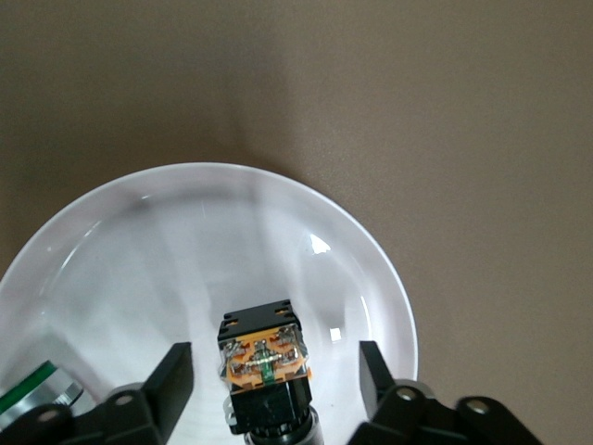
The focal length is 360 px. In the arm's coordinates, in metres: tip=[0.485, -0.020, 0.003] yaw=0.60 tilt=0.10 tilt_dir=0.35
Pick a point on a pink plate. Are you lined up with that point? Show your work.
Pink plate: pixel (186, 241)
Where the gripper would land: (274, 354)
Gap right in the image ≈ -0.038 m
Gap up in the image ≈ 0.053 m
Image right, in the arm's axes = (cos(yaw), sin(yaw)) = (cos(0.60), sin(0.60)) = (0.825, 0.565)
Image up, in the arm's axes = (-sin(yaw), cos(yaw)) = (-0.565, 0.825)
Move = gap right · image right + gap up · image up = -0.038 · (0.825, 0.565) + 0.053 · (-0.565, 0.825) = (-0.061, 0.022) m
Goal = tip + move = (0.485, -0.020) + (-0.061, 0.022) = (0.424, 0.002) m
Length of the move = √((-0.061)² + 0.022²) = 0.065 m
Lined up (within 0.02 m)? 0.065 ≥ 0.02, so no
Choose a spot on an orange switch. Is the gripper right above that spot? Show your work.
Orange switch: pixel (264, 362)
Where the gripper would land: (274, 354)
Gap right in the image ≈ -0.005 m
Gap up in the image ≈ 0.007 m (measured in the arm's xy plane; from this camera angle, the point appears below the landing spot)
Image right, in the arm's axes = (cos(yaw), sin(yaw)) = (cos(0.60), sin(0.60)) = (0.825, 0.565)
Image up, in the arm's axes = (-sin(yaw), cos(yaw)) = (-0.565, 0.825)
Move = gap right · image right + gap up · image up = -0.005 · (0.825, 0.565) + 0.007 · (-0.565, 0.825) = (-0.008, 0.003) m
Goal = tip + move = (0.485, -0.020) + (-0.008, 0.003) = (0.477, -0.017) m
Length of the move = √((-0.008)² + 0.003²) = 0.009 m
Lined up (within 0.02 m)? 0.009 < 0.02, so yes
